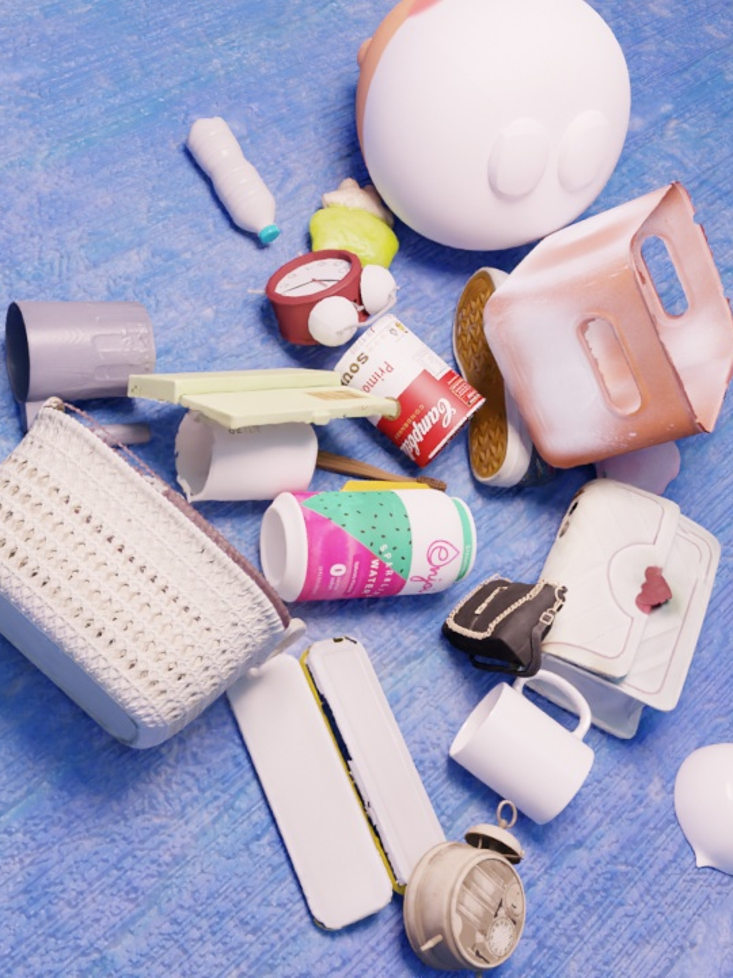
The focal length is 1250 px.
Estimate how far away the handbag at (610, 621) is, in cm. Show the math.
Opposite edges: (668, 498), (593, 724)
Actual span: about 20.9 cm
Span in pixels = sqrt((668 - 593)^2 + (724 - 498)^2) = 238 px
Distance = focal length * actual span / span in pixels = 1250 * 20.9 / 238 = 109.8 cm
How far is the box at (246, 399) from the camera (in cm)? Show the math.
Opposite edges: (128, 382), (398, 410)
Actual span: about 22.3 cm
Span in pixels = sqrt((398 - 128)^2 + (410 - 382)^2) = 271 px
Distance = focal length * actual span / span in pixels = 1250 * 22.3 / 271 = 102.9 cm
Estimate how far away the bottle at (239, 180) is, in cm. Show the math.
Opposite edges: (198, 119), (273, 241)
Actual span: about 13.7 cm
Span in pixels = sqrt((273 - 198)^2 + (241 - 119)^2) = 143 px
Distance = focal length * actual span / span in pixels = 1250 * 13.7 / 143 = 119.8 cm
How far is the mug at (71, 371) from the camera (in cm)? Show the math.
Opposite edges: (5, 364), (155, 364)
Actual span: about 12.3 cm
Span in pixels = 155 - 5 = 150 px
Distance = focal length * actual span / span in pixels = 1250 * 12.3 / 150 = 102.5 cm
